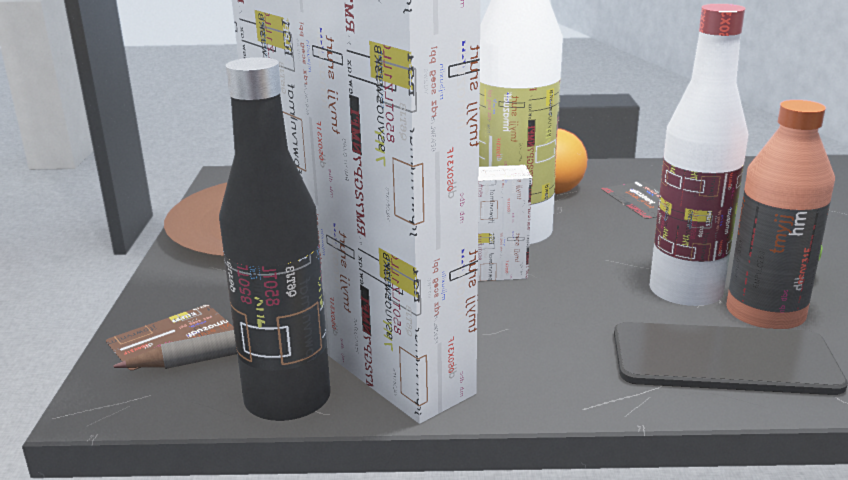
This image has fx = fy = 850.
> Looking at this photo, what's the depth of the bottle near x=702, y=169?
25.2 inches
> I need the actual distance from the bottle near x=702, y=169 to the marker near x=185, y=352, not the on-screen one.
15.9 inches
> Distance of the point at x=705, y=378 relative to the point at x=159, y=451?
14.5 inches
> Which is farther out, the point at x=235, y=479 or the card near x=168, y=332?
The point at x=235, y=479
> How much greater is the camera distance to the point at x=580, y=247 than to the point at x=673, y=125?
5.4 inches
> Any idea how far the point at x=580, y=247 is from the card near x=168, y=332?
14.6 inches
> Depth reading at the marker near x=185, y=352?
24.2 inches
